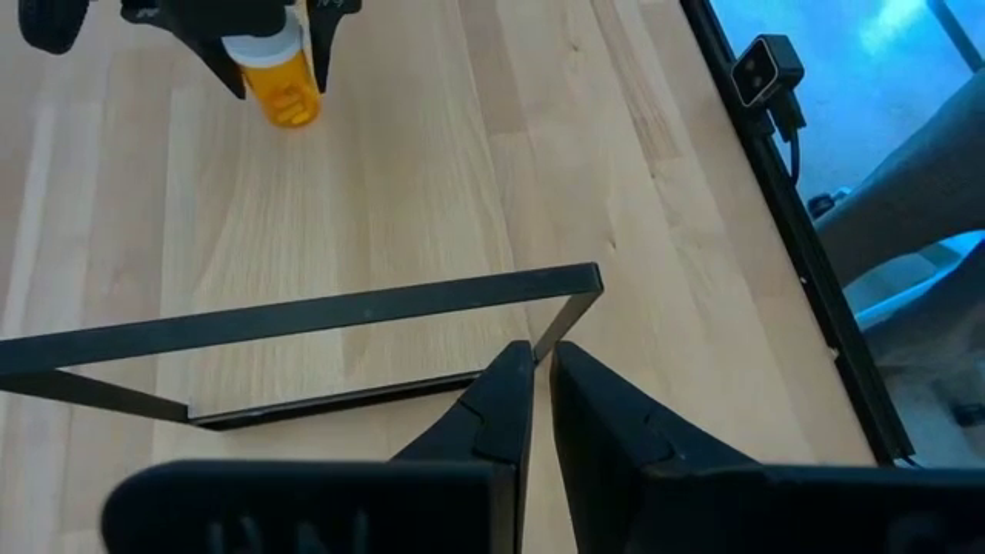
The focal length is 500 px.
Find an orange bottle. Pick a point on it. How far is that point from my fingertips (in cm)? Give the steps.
Where the fingertips would meet: at (543, 369), depth ≈ 11.0 cm
Orange bottle: at (271, 60), depth ≈ 28.7 cm
Forward = object depth − fingertip depth = 28.7 − 11.0 = 17.7 cm
Right of the fingertips ≈ -14.1 cm
Down from the fingertips ≈ -14.7 cm
Total distance = √(forward² + right² + down²) = √(17.7² + (-14.1)² + (-14.7)²) = 27.0 cm
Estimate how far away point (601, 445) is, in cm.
7.0
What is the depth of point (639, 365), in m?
0.354
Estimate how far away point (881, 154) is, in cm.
149.9
